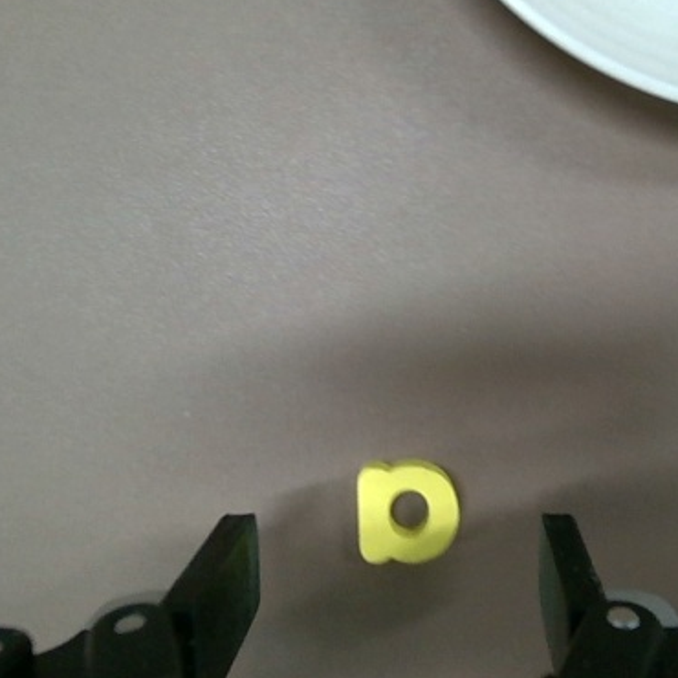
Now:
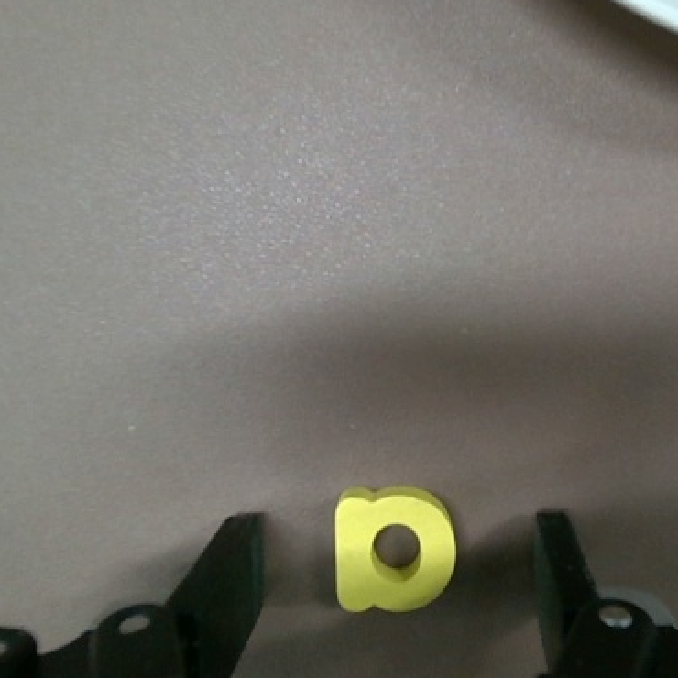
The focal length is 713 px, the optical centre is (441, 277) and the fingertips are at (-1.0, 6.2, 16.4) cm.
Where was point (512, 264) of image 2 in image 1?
[502, 274]
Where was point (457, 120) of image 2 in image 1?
[455, 154]
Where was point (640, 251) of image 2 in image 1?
[609, 262]
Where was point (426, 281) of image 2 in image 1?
[431, 289]
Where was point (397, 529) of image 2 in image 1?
[409, 495]
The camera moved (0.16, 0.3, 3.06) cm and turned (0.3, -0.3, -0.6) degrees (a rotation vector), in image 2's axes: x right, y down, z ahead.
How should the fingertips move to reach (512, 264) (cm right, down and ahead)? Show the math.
In image 1: (502, 274)
Lens distortion: small
Corrected for the turn = (502, 274) rotated by (-0.3, 0.3, 0.6) degrees = (506, 278)
Disparity in y = 278 - 264 = 14 px
Pixels from centre = 278 - 277 = 1 px
Depth = (focal length · move down - pixels from centre · move ahead) / disparity = (713 · 0.3 - 1 · 3.06) / 14 = (213.9 - 3.06) / 14 = 210.84 / 14 = 15.1 cm
Right of the camera = (x - centre x) · depth / focal length = (512 - 441) · 15.1 / 713 = 1.5 cm
Down from the camera = (y - centre y) · depth / focal length = (264 - 277) · 15.1 / 713 = -0.3 cm
Offset = (right, down, depth) - fingertips = (1.5, -0.3, 15.1) - (-1.0, 6.2, 16.4) = (2.5, -6.5, -1.3) cm
Would the fingertips close on that exact spot? no
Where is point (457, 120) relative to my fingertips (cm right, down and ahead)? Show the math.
In image 1: (455, 154)
Lens distortion: small
Corrected for the turn = (455, 154) rotated by (-0.3, 0.3, 0.6) degrees = (460, 158)
Disparity in y = 158 - 120 = 38 px
Pixels from centre = 158 - 277 = -119 px
Depth = (focal length · move down - pixels from centre · move ahead) / disparity = (713 · 0.3 - (-119) · 3.06) / 38 = (213.9 - (-364.14)) / 38 = 578.04 / 38 = 15.2 cm
Right of the camera = (x - centre x) · depth / focal length = (457 - 441) · 15.2 / 713 = 0.3 cm
Down from the camera = (y - centre y) · depth / focal length = (120 - 277) · 15.2 / 713 = -3.3 cm
Offset = (right, down, depth) - fingertips = (0.3, -3.3, 15.2) - (-1.0, 6.2, 16.4) = (1.3, -9.5, -1.2) cm
Would the fingertips close on that exact spot? no
